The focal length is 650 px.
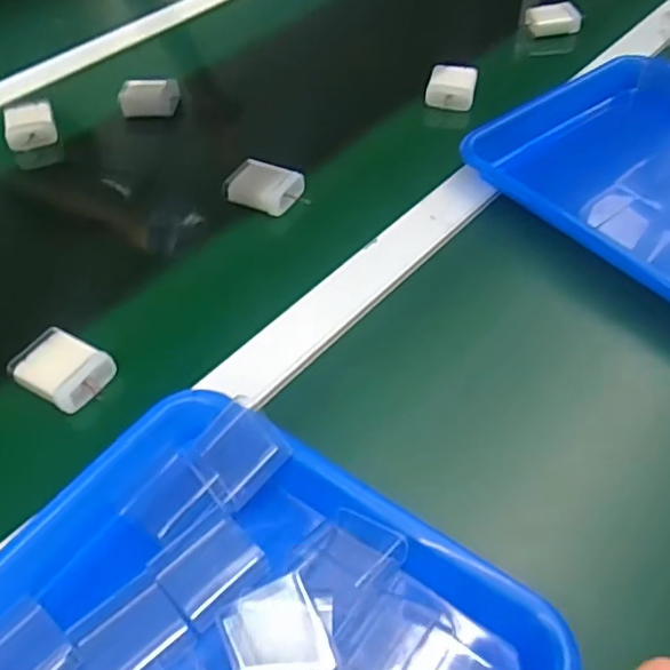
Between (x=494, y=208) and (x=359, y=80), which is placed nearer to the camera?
(x=494, y=208)

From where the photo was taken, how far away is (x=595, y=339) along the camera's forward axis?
529 millimetres

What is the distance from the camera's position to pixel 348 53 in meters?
1.502

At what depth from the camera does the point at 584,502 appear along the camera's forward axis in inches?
22.50

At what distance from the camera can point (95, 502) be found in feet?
1.129

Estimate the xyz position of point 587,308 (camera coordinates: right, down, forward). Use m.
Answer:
(0.201, -0.021, 0.523)

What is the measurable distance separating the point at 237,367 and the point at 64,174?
0.753 m

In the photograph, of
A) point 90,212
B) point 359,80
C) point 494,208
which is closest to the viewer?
point 494,208

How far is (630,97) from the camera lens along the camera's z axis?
600 millimetres

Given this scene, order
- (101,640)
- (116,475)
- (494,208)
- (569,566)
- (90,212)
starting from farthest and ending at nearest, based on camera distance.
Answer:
(90,212) > (569,566) > (494,208) > (116,475) > (101,640)

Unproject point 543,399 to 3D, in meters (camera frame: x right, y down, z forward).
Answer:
(0.185, 0.057, 0.581)

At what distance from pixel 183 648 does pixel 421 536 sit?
12.3cm

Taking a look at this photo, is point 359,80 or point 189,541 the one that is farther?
point 359,80

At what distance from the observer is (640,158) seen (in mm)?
634

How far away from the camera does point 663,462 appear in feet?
1.661

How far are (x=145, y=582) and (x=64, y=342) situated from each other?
0.567ft

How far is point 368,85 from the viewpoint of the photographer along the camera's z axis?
1549mm

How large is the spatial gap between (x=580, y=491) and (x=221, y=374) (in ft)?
1.134

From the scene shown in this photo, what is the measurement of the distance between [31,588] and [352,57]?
1.434 meters

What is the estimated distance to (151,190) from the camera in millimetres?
1089

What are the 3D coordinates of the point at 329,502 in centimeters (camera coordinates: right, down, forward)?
(-0.3, 8.8, 34.3)

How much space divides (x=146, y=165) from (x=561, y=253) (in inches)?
30.71
